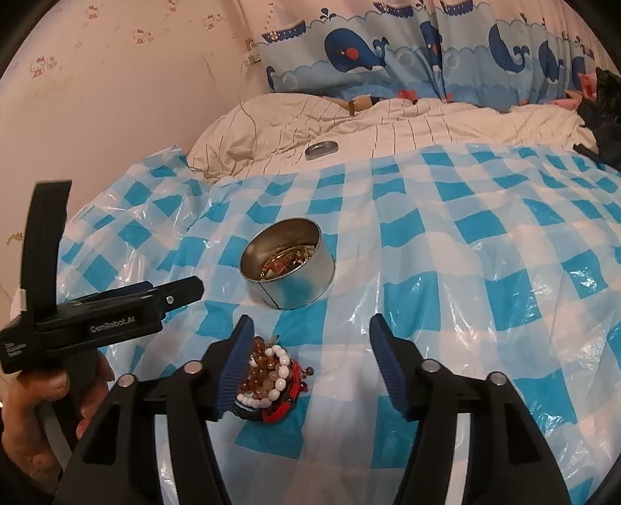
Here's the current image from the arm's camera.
Query: Which of pixel column 283, row 154 and pixel column 172, row 188 is at the greater distance from the camera?
Result: Pixel column 283, row 154.
Query: Which of pixel column 147, row 280 and pixel column 407, row 224 is at the greater distance from the camera?
Result: Pixel column 147, row 280.
Query: Which of pixel column 324, row 222 and pixel column 437, row 273 is at the greater distance from the camera?
Result: Pixel column 324, row 222.
